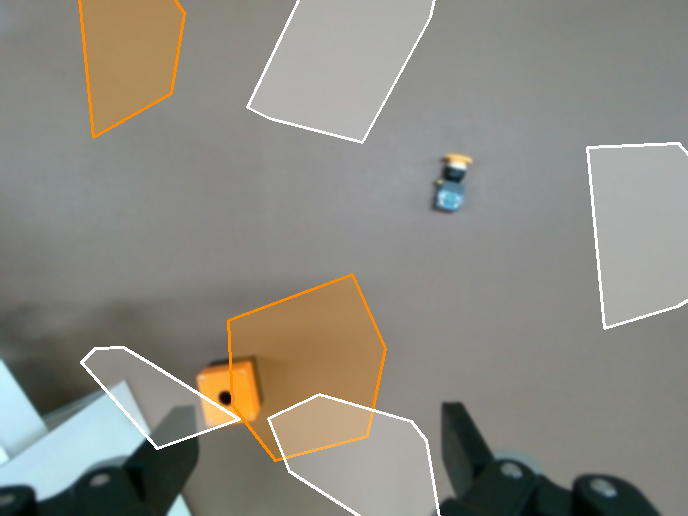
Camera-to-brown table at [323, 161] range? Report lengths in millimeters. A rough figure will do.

615 millimetres

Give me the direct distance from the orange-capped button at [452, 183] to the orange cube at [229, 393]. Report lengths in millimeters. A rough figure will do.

440 millimetres

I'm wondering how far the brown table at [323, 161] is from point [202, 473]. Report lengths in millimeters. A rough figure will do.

532 millimetres

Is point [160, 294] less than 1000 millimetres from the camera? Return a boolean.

true

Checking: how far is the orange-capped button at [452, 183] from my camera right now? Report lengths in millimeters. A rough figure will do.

586 millimetres

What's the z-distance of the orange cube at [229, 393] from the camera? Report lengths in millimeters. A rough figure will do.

602 millimetres

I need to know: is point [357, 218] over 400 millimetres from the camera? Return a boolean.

true

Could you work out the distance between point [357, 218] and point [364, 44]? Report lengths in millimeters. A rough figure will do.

251 millimetres

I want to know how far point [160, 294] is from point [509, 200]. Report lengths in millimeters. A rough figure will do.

547 millimetres

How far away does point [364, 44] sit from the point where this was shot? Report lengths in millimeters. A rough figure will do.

597 millimetres

